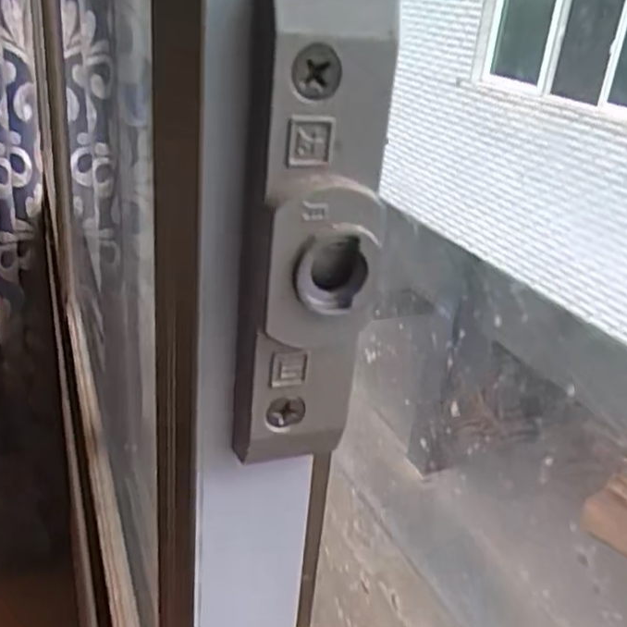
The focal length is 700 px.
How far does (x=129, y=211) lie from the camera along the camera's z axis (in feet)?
4.690

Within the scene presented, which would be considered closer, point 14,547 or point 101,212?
point 101,212

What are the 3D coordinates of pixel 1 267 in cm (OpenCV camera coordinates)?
(-64.4, -9.4, 144.1)

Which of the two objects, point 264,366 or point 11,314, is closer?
point 264,366

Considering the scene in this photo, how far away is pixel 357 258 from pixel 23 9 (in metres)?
1.281

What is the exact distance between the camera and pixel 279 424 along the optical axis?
13.3cm

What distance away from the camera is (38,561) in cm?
166.8

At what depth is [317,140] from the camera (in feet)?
0.365

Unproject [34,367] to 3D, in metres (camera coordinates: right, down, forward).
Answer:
(-0.611, 0.119, 1.529)

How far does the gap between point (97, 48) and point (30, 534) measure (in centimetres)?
113.4

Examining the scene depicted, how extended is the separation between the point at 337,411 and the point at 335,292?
27 millimetres

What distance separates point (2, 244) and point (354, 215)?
1457mm

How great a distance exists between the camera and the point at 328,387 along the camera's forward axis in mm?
131

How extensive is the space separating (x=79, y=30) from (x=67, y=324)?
0.628 m

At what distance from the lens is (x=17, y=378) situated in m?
1.531

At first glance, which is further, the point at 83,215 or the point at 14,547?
the point at 14,547

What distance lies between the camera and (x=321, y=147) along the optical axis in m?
0.111

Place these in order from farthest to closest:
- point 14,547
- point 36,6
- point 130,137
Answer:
point 14,547 > point 130,137 > point 36,6

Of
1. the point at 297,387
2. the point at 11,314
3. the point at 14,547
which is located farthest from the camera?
the point at 14,547

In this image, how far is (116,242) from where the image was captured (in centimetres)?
150.4

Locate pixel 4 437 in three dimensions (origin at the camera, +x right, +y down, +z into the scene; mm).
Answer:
(-719, 289, 1618)

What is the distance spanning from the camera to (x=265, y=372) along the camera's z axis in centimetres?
12.5

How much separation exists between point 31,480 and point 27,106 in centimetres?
86.2
